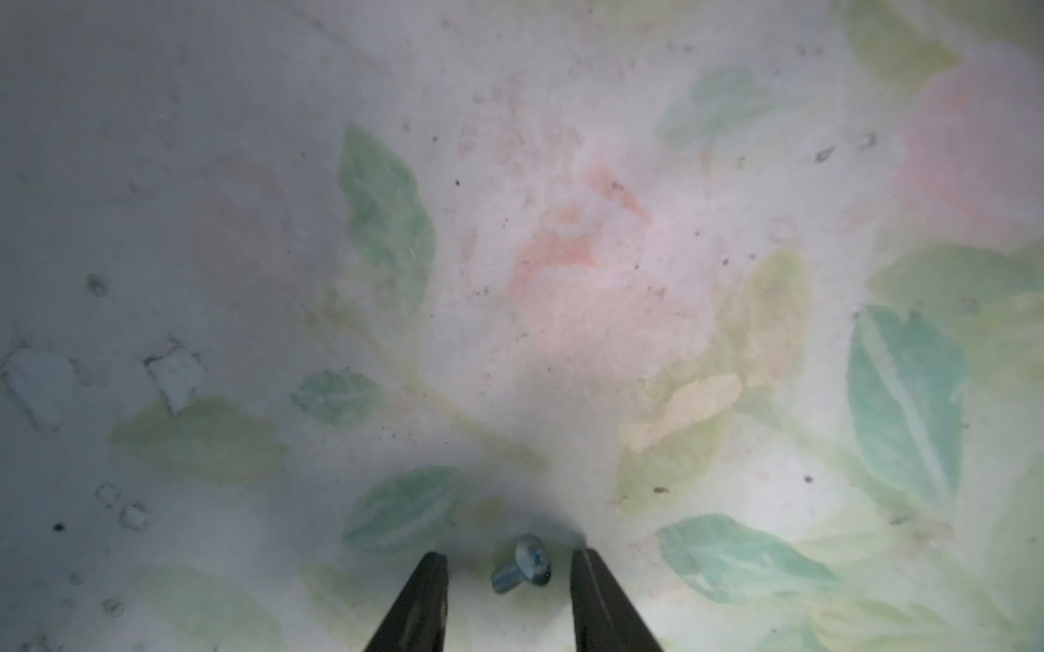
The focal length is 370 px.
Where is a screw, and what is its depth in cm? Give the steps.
Pixel: (530, 566)
Opposite edges: (499, 567), (549, 557)
Span in pixels = √((549 − 499)² + (567 − 557)²) = 51 px
True span ≈ 1.3 cm
Distance = focal length × true span / span in pixels = 370 × 1.3 / 51 = 9.4 cm
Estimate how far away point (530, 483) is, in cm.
9.2
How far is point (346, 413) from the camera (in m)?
0.09
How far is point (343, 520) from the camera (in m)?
0.10
